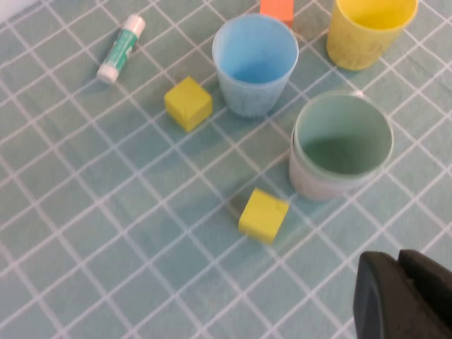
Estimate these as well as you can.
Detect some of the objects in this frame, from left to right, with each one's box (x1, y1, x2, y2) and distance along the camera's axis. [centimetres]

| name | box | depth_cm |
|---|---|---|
| green and white tube | [97, 14, 145, 84] | 45.5 |
| yellow cube | [164, 77, 213, 132] | 42.1 |
| blue cup | [213, 14, 299, 118] | 43.7 |
| yellow cube | [239, 189, 289, 244] | 38.2 |
| white cup | [290, 92, 393, 201] | 40.4 |
| yellow cup | [327, 0, 417, 71] | 40.2 |

